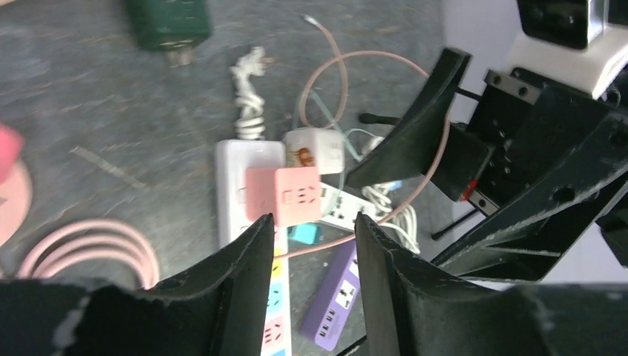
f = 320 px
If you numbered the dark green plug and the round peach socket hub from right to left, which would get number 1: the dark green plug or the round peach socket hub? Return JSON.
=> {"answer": "the dark green plug"}
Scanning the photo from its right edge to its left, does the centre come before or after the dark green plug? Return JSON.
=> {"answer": "before"}
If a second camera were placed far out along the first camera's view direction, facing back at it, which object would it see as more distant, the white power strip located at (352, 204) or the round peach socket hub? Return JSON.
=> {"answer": "the round peach socket hub"}
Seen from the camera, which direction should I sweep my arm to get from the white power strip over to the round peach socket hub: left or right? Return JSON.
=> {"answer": "left"}
